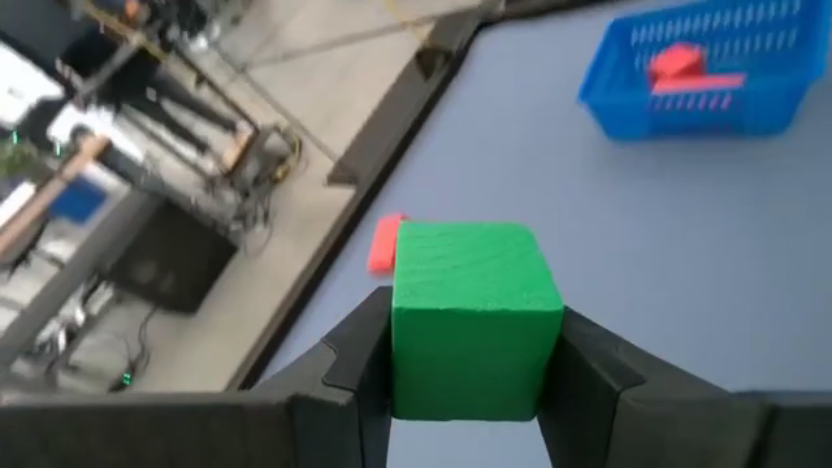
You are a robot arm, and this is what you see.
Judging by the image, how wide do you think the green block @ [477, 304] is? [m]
0.031 meters
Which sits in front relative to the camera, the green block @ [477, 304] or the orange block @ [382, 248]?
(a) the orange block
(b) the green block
b
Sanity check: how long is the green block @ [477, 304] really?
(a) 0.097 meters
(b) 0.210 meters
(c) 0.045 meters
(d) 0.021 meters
c
